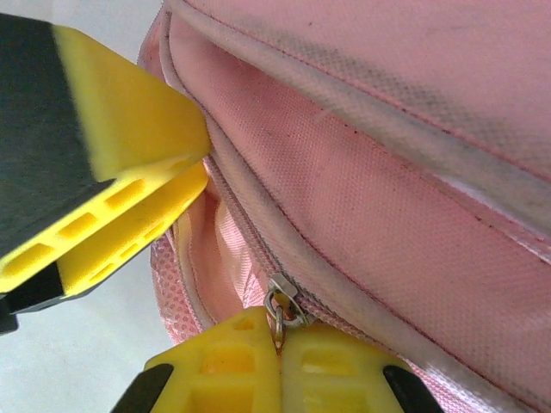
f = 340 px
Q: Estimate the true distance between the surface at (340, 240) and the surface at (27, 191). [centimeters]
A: 6.2
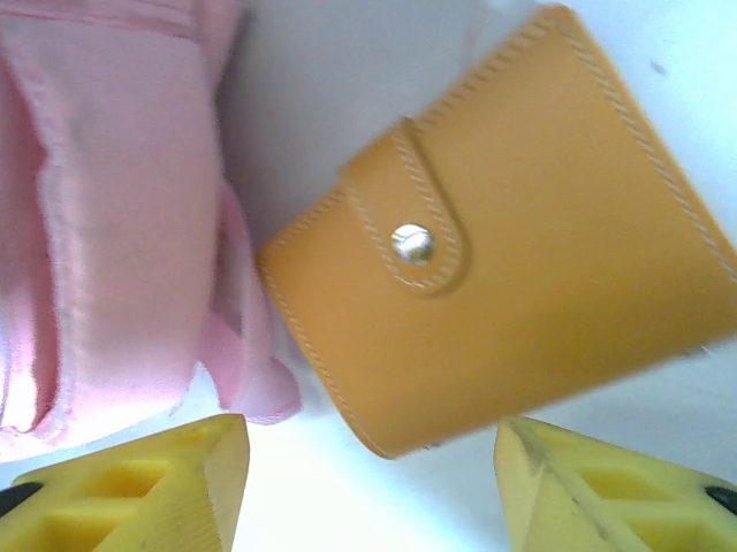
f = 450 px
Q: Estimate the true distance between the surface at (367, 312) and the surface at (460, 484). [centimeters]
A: 7.3
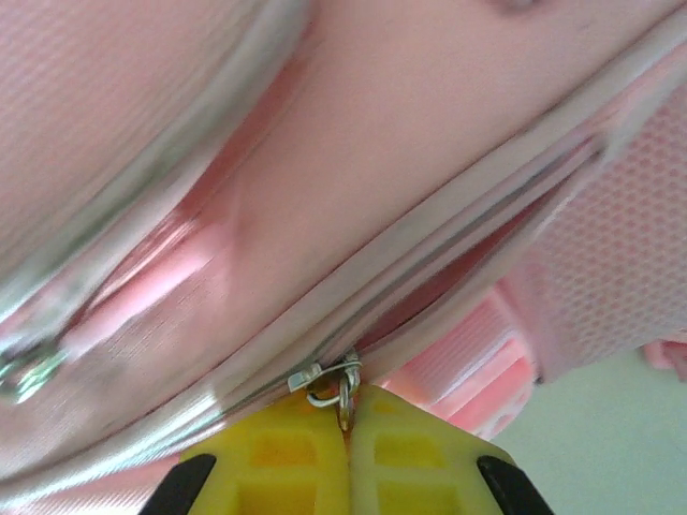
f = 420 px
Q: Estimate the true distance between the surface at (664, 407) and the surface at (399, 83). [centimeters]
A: 17.6
